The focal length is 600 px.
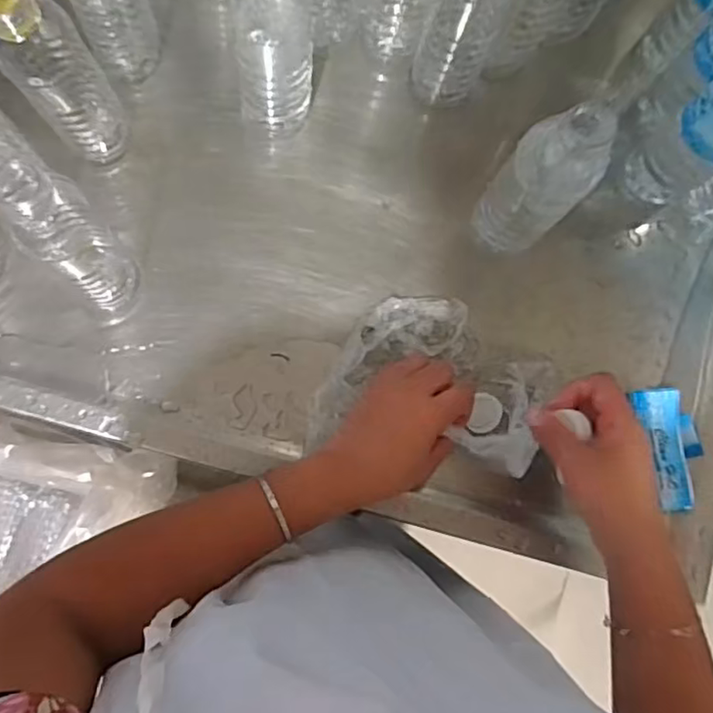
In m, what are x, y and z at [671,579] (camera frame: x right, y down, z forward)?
(0.195, 0.141, 0.384)

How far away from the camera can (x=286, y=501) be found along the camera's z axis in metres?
0.395

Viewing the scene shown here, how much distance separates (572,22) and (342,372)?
0.358 metres

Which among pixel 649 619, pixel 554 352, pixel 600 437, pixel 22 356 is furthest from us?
pixel 554 352

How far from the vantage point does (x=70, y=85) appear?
48.1 centimetres

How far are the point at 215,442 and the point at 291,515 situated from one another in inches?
4.65

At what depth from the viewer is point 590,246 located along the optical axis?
54.4 centimetres

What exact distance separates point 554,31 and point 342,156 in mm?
233

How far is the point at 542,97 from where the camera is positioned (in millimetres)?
624

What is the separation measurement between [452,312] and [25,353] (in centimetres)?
35.7

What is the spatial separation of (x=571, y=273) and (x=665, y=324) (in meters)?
0.089

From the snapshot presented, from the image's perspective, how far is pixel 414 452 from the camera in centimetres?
41.9

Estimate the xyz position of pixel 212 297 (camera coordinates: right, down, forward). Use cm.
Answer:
(-12.7, -4.9, 52.4)

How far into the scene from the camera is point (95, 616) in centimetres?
32.1

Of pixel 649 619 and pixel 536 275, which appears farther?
pixel 536 275

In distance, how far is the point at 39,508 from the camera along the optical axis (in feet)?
2.485

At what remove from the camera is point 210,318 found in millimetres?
510

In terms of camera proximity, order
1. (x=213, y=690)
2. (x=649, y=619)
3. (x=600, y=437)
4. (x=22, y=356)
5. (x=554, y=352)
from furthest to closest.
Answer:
1. (x=554, y=352)
2. (x=22, y=356)
3. (x=600, y=437)
4. (x=649, y=619)
5. (x=213, y=690)

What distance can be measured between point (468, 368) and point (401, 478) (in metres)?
0.136

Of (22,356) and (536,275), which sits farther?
(536,275)

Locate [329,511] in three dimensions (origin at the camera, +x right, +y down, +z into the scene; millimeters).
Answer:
(-19, 107, 403)

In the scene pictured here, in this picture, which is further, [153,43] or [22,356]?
[153,43]

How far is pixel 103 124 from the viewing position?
51.8cm
